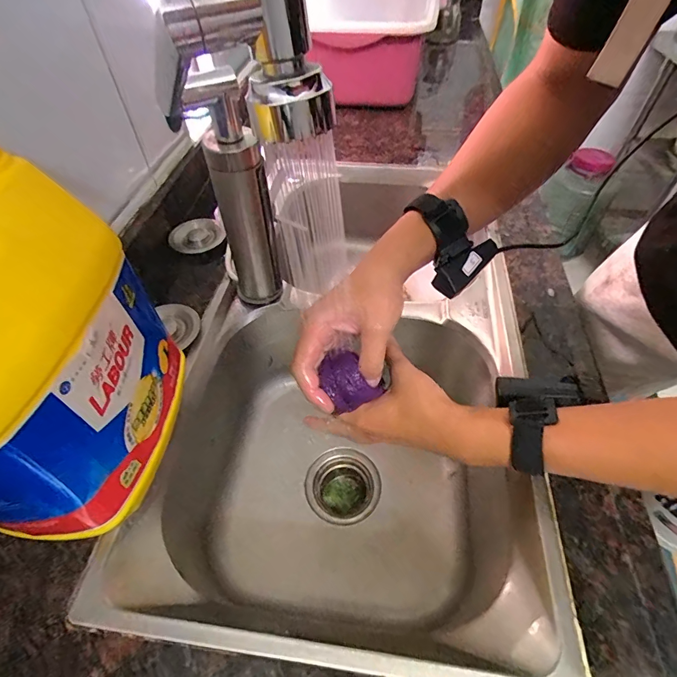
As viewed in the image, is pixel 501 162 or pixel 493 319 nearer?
pixel 501 162

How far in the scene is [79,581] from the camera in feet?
1.08

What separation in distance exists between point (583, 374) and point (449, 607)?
311 mm

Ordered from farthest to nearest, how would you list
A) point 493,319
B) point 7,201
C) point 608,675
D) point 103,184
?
point 103,184, point 493,319, point 608,675, point 7,201

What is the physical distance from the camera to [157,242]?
1.960 ft

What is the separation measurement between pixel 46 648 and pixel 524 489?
0.46 metres

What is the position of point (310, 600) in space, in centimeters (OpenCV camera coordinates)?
(-3.3, 31.4, 47.4)

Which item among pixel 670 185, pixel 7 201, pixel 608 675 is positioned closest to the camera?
pixel 7 201

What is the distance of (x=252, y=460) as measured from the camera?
1.945 ft

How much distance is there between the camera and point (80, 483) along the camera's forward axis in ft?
0.90

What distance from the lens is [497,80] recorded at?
1.50 m

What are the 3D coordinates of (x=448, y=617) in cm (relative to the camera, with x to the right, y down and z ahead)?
(12.7, 32.0, 45.4)

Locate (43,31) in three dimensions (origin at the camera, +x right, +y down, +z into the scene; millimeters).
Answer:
(-283, -294, 380)

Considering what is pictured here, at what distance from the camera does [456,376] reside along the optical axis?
0.50 meters

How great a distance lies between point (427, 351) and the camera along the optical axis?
51.8 centimetres

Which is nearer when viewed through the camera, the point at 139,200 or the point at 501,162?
the point at 501,162

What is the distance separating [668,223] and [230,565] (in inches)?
27.21

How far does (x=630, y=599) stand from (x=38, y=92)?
2.622ft

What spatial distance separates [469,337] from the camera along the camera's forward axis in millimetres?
486

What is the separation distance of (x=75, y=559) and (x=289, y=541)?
26.1cm

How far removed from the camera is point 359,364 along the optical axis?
0.36 meters

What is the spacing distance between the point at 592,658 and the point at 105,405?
0.41 metres
